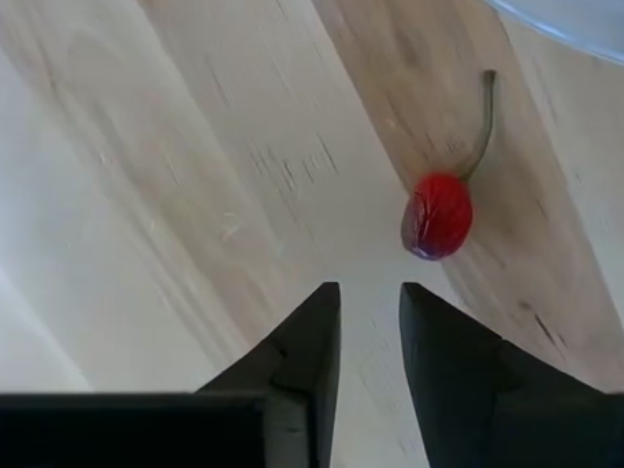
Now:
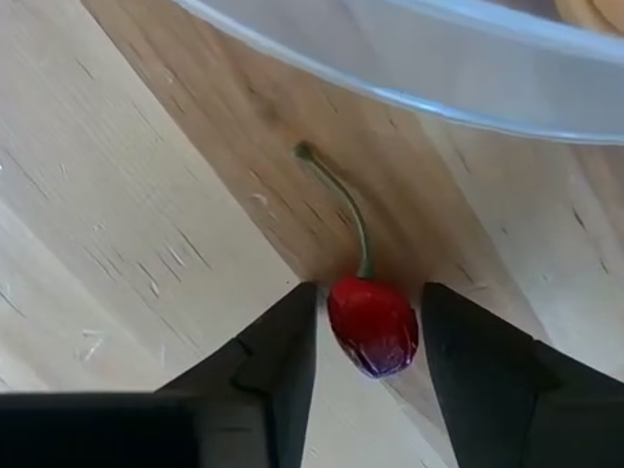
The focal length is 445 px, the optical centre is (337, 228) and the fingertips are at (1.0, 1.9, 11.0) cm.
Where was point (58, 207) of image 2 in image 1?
[232, 107]
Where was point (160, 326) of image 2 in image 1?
[288, 217]
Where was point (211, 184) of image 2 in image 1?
[354, 105]
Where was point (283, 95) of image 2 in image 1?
[424, 44]
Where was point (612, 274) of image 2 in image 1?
out of view
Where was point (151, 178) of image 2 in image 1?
[309, 94]
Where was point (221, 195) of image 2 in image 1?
[360, 115]
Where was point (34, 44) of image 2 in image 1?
out of view
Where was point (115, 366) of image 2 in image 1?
[246, 247]
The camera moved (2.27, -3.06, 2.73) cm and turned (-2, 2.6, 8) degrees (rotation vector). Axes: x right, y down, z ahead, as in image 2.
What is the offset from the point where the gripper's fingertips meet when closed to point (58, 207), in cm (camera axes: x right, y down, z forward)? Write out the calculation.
In image 1: (232, 107)
Lens distortion: small
Corrected for the turn = (232, 107) rotated by (2, -2.6, -8) degrees = (192, 106)
Disparity in x = 192 - 58 = 134 px
Pixels from centre = 192 - 337 = -145 px
Depth = (focal length * move right - pixels from centre * move ahead) / disparity = (445 * 2.27 - (-145) * 2.73) / 134 = (1010.15 - (-395.85)) / 134 = 1406 / 134 = 10.5 cm
Right of the camera = (x - centre x) * depth / focal length = (58 - 337) * 10.5 / 445 = -6.6 cm
Down from the camera = (y - centre y) * depth / focal length = (207 - 228) * 10.5 / 445 = -0.5 cm
From the fingertips = (right, down, depth) - fingertips = (-6.6, -0.5, 10.5) - (1.0, 1.9, 11.0) = (-7.6, -2.4, -0.5) cm
Would closing now pinch that exact spot? no
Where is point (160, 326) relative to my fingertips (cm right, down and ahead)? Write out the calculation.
In image 1: (288, 217)
Lens distortion: small
Corrected for the turn = (288, 217) rotated by (2, -2.6, -8) degrees = (265, 210)
Disparity in y = 210 - 326 = -116 px
Pixels from centre = 210 - 228 = -18 px
Depth = (focal length * move down - pixels from centre * move ahead) / disparity = (445 * (-3.06) - (-18) * 2.73) / (-116) = (-1361.7 - (-49.14)) / (-116) = -1312.56 / (-116) = 11.3 cm
Right of the camera = (x - centre x) * depth / focal length = (160 - 337) * 11.3 / 445 = -4.5 cm
Down from the camera = (y - centre y) * depth / focal length = (326 - 228) * 11.3 / 445 = 2.5 cm
From the fingertips = (right, down, depth) - fingertips = (-4.5, 2.5, 11.3) - (1.0, 1.9, 11.0) = (-5.5, 0.6, 0.3) cm
Would closing now pinch that exact spot? no
